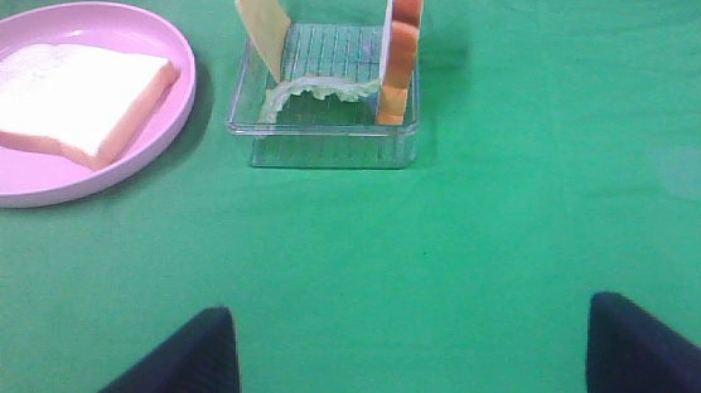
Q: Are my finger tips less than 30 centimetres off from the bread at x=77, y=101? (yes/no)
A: no
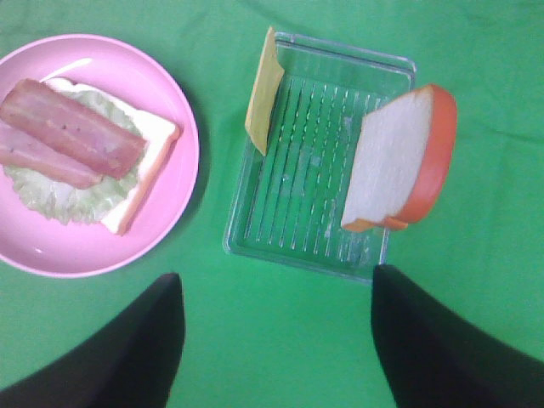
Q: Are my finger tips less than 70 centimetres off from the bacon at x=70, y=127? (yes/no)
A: yes
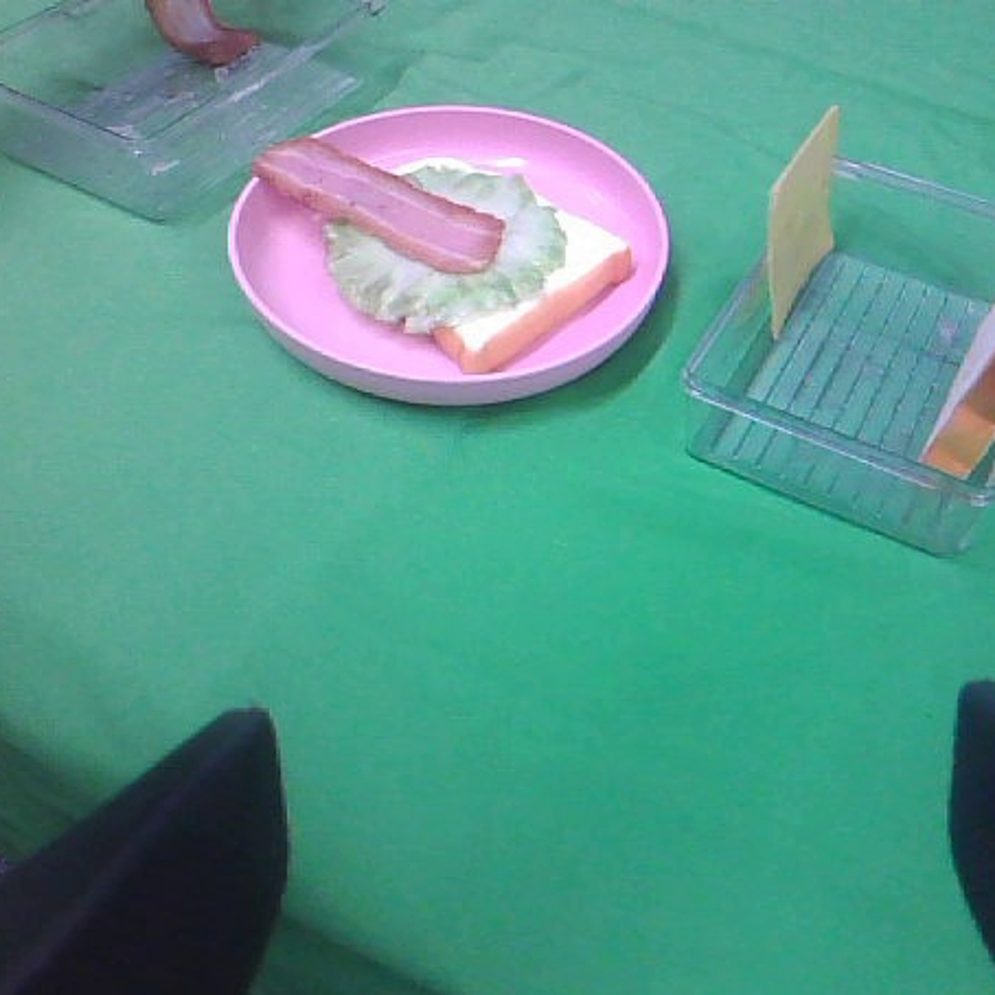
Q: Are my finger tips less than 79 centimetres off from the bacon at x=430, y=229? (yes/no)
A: yes
